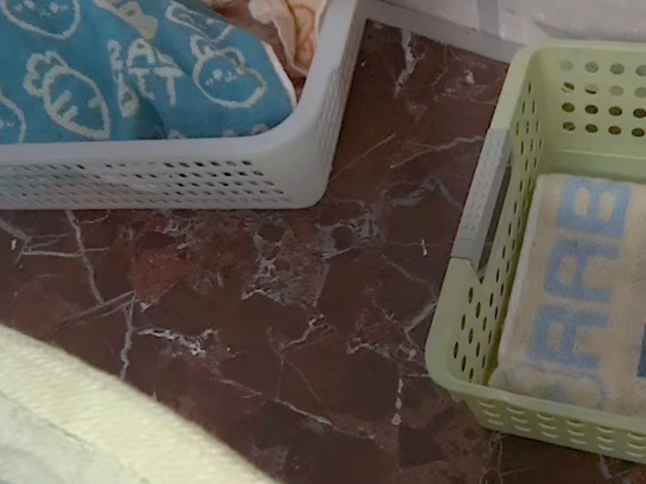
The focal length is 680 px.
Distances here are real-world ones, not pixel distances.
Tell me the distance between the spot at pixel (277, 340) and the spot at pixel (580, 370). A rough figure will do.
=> approx 20cm
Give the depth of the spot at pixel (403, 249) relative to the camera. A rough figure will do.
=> Roughly 46cm from the viewpoint.
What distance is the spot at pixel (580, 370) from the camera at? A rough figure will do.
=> About 35cm from the camera.
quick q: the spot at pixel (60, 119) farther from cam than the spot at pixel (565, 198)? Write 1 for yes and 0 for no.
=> 1
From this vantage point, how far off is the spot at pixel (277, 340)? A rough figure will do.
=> I'd estimate 45cm.
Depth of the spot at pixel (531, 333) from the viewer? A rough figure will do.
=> The spot at pixel (531, 333) sits about 37cm away.
